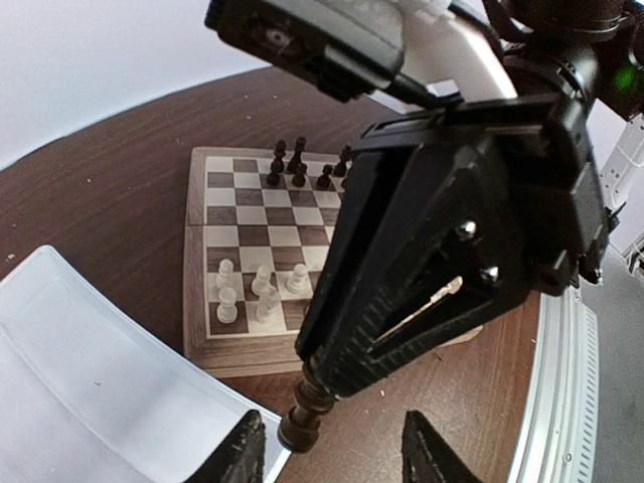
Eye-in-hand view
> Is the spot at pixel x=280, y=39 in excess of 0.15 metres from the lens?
No
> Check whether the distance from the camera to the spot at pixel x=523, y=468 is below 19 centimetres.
No
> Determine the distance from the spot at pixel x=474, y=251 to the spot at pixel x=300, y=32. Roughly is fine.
8 centimetres
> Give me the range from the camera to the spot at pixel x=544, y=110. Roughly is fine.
8 centimetres
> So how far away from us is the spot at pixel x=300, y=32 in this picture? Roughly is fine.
7 centimetres
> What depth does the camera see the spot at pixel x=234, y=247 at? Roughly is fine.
31 centimetres
